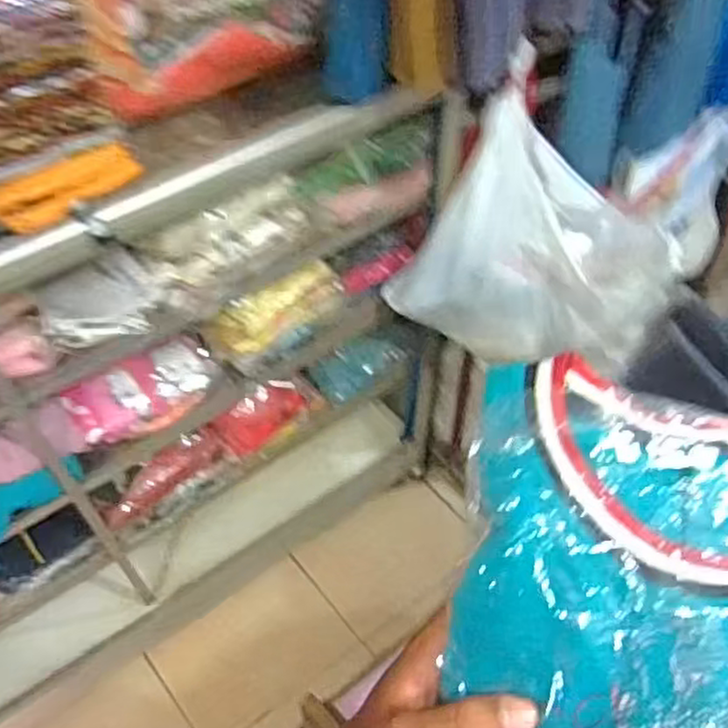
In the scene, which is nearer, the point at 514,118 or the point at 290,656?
the point at 514,118

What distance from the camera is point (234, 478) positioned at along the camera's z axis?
1361mm

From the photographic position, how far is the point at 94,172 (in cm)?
84.1

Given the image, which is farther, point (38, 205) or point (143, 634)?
point (143, 634)

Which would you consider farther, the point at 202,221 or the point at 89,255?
the point at 202,221

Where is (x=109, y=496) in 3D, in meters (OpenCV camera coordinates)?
(-0.424, 0.233, 1.176)

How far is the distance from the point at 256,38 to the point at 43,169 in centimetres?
30.2

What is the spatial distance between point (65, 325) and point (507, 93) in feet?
2.292

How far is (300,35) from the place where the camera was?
3.111 ft

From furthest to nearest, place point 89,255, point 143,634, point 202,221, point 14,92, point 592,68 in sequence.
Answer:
point 143,634, point 592,68, point 202,221, point 89,255, point 14,92

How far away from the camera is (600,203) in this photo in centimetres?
115.2

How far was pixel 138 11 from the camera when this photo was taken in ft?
2.833

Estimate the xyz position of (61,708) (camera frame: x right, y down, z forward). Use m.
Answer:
(-0.615, 0.708, 1.355)

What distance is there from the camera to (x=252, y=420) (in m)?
1.326

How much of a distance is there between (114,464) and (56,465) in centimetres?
10.7

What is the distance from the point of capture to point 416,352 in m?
1.490

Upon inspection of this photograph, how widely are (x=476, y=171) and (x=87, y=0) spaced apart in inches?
22.18

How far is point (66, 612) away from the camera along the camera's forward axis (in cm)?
138.3

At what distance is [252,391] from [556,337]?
55.3 centimetres

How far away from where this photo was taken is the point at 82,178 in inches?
32.82

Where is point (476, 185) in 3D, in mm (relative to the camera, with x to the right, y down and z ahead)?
(177, -261, 1145)

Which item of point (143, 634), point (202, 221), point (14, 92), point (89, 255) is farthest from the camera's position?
point (143, 634)

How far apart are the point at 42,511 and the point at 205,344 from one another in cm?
36.6
